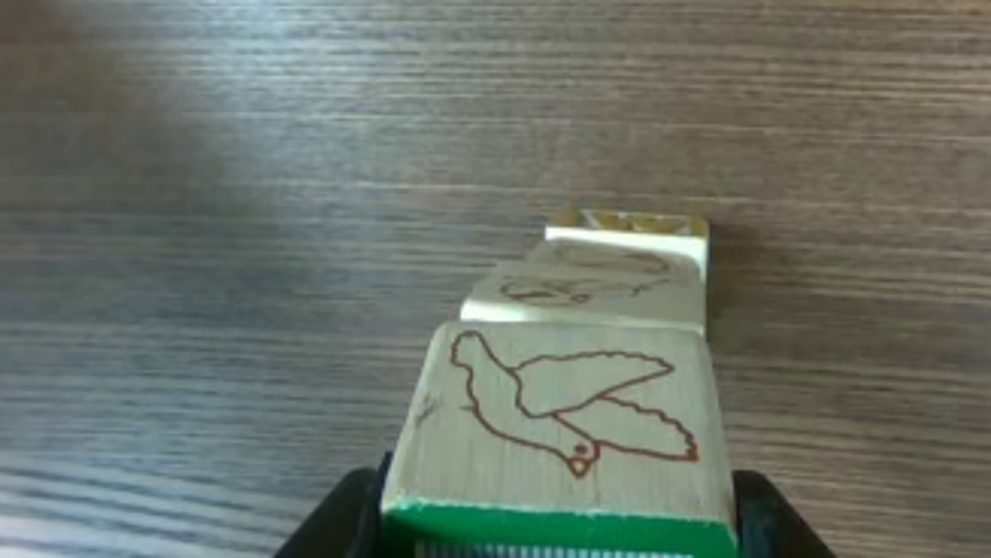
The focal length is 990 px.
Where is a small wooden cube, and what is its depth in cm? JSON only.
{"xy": [559, 529], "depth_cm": 8.0}
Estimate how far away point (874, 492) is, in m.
0.206
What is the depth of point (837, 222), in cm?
20.3
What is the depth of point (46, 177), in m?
0.230
